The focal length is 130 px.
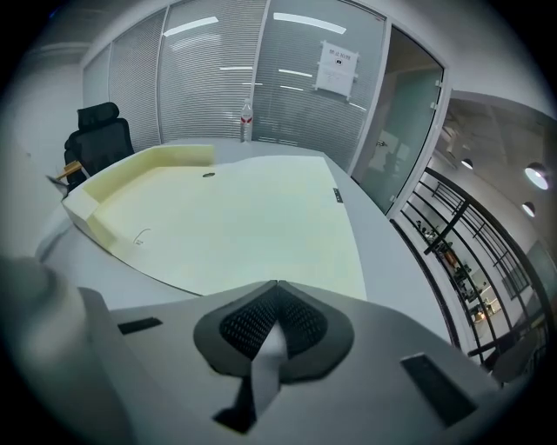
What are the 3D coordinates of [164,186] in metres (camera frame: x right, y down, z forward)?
(-0.240, -0.068, 0.217)

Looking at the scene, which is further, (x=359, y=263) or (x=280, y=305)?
(x=359, y=263)

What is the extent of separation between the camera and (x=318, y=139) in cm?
112.3

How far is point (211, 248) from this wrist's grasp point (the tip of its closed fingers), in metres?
0.078

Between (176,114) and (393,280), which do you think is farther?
(176,114)

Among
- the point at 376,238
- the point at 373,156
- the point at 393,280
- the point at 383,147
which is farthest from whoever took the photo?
the point at 373,156

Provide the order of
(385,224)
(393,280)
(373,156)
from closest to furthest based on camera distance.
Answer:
(393,280) → (385,224) → (373,156)

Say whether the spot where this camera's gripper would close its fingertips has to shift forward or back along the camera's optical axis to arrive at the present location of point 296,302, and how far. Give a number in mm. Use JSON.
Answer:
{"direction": "back", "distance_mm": 28}

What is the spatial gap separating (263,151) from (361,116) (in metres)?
1.158

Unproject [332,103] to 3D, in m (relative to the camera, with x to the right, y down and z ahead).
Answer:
(0.465, -1.028, 0.896)

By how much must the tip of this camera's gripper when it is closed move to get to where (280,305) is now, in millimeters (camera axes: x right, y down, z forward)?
(7, 18, -10)

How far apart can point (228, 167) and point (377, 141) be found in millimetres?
2212

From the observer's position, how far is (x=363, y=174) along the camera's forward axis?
2.109 m

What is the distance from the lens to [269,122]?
103.4cm

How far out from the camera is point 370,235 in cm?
20.2

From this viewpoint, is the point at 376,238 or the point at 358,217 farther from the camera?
the point at 358,217

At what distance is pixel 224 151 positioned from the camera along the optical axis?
46.0 centimetres

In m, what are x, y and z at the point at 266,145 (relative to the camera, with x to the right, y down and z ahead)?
(-0.073, -0.395, 0.646)

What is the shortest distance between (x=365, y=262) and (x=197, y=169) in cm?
41.1

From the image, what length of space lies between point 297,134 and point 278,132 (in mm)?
172

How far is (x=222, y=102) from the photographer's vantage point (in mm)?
898

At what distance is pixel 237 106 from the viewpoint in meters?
0.928

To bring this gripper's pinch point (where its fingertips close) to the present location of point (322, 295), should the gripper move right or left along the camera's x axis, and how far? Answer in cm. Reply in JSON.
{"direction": "right", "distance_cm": 3.6}

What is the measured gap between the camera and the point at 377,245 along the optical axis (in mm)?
185

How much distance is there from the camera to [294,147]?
735mm

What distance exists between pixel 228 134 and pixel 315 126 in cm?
82.7

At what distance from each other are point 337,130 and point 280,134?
1.776 feet
